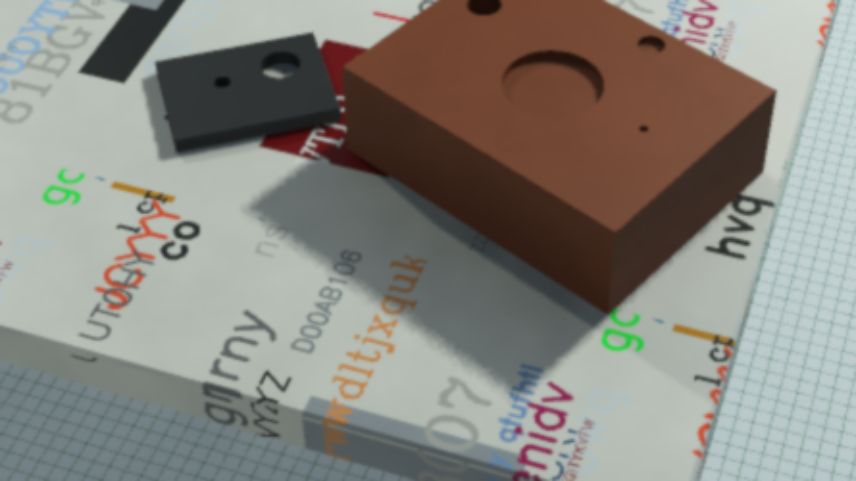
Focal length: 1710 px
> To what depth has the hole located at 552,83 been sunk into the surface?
0.6 centimetres
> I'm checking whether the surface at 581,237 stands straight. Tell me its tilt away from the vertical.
0 degrees
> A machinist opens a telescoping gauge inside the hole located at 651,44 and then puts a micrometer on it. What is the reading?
1.5 centimetres
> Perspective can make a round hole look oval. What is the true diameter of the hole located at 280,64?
2.4 centimetres
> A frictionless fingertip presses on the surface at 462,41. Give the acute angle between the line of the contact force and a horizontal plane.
90 degrees
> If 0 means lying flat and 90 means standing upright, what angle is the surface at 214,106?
0 degrees
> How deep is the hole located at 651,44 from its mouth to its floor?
0.4 centimetres
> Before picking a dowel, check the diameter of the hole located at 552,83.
5.5 centimetres
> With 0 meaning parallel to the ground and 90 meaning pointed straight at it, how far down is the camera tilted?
47 degrees
